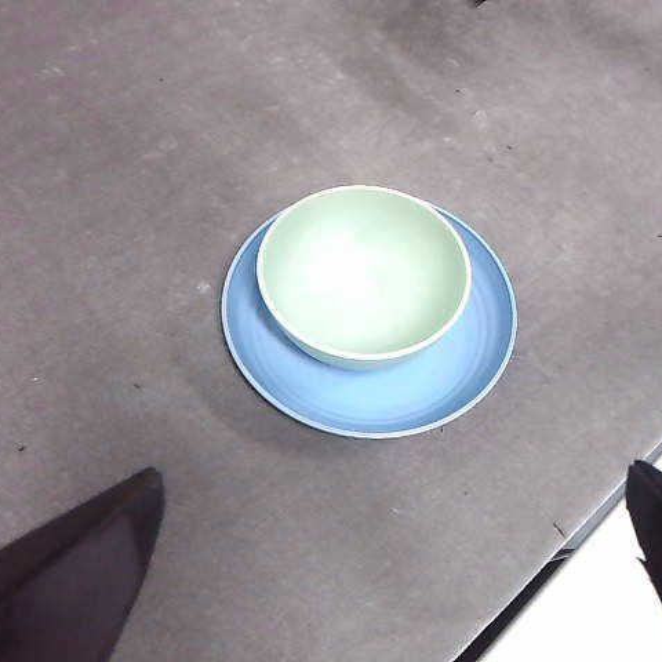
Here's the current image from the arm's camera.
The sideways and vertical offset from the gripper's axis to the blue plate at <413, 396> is 1 centimeter right and 11 centimeters down.
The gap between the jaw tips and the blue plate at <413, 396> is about 29 centimeters.
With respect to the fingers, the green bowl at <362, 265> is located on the left.
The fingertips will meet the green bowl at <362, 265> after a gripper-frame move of 3 centimeters left, 4 centimeters down and 34 centimeters forward.
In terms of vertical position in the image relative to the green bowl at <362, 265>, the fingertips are further down.
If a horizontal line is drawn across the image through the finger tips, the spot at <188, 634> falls below it.
